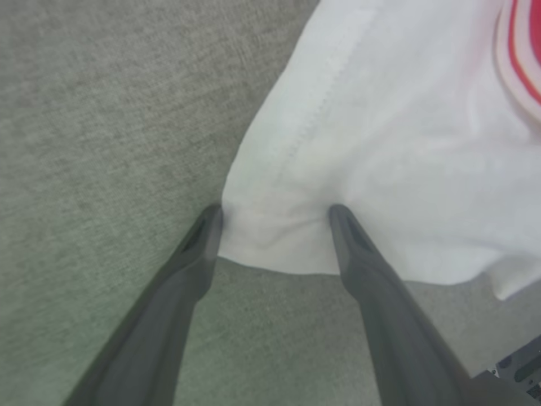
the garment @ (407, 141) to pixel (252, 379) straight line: 4.5 inches
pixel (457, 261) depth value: 4.3 inches
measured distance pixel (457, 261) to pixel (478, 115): 2.3 inches
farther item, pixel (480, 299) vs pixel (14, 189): pixel (480, 299)
